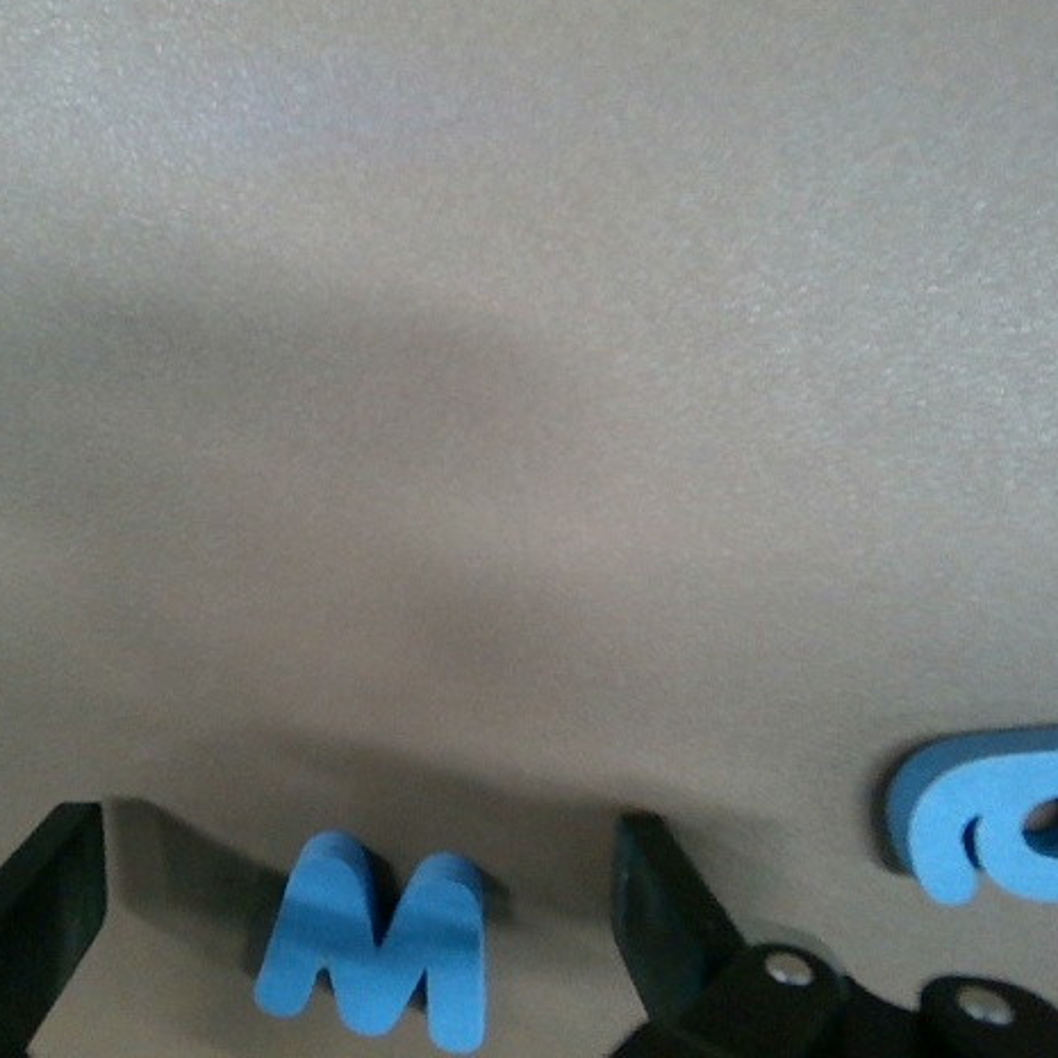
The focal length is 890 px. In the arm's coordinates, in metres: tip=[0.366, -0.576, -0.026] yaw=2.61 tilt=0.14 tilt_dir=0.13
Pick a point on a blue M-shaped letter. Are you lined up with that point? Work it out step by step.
Blue M-shaped letter: at (326, 931)
Where the gripper would land: (361, 855)
Offset right in the picture: about -0.002 m
Offset up in the picture: about 0.000 m
Picture right, in the arm's axes = (cos(yaw), sin(yaw)) = (cos(2.61), sin(2.61)) = (-0.862, 0.507)
Picture up, in the arm's axes = (-sin(yaw), cos(yaw)) = (-0.507, -0.862)
Move = offset right * picture right + offset up * picture up = -0.002 * (-0.862, 0.507) + 0.000 * (-0.507, -0.862) = (0.002, -0.001) m
Goal = tip + move = (0.366, -0.576) + (0.002, -0.001) = (0.368, -0.577) m
Distance to move = sqrt(0.002^2 + (-0.001)^2) = 0.002 m
Lined up (within 0.02 m)? 0.002 < 0.02, so yes
